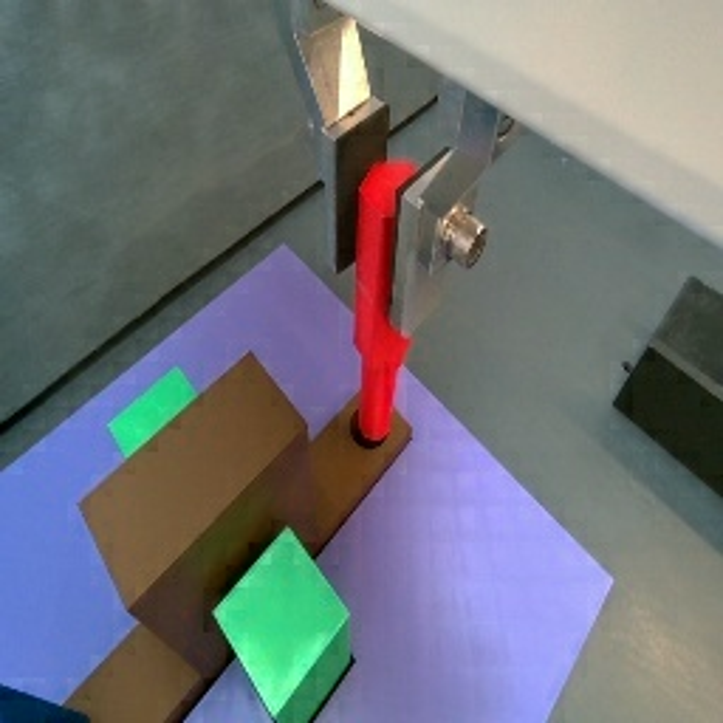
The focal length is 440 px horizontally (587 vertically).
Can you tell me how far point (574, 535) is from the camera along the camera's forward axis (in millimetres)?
257

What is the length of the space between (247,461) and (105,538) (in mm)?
40

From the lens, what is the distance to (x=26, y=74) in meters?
0.28

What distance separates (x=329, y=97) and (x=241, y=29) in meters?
0.29

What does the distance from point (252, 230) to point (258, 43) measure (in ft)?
0.38

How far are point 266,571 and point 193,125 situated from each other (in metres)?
0.29

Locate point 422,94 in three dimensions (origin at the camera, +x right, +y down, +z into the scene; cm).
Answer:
(7.2, -21.1, 45.9)

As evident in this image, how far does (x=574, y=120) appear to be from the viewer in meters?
0.06

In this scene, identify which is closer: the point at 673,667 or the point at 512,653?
the point at 512,653

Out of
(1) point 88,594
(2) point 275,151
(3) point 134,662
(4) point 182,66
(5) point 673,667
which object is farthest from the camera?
(2) point 275,151

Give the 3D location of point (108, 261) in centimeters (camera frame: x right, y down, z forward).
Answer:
(-17.4, -5.5, 31.2)

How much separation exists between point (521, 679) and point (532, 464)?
0.12 meters

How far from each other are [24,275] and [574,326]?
386 mm

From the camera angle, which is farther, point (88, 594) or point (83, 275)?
point (83, 275)

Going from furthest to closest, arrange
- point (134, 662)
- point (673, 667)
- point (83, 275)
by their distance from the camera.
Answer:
point (83, 275) → point (673, 667) → point (134, 662)

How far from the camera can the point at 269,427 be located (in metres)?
0.14

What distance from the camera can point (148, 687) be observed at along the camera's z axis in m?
0.16

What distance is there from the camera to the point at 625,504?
0.27 meters

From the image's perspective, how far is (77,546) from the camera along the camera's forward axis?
19.7 centimetres

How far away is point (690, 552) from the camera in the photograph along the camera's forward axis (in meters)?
0.25

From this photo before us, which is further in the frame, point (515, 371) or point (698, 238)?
point (698, 238)

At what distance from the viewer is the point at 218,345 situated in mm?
251

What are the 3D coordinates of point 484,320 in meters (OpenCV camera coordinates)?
(0.099, -0.025, 0.333)
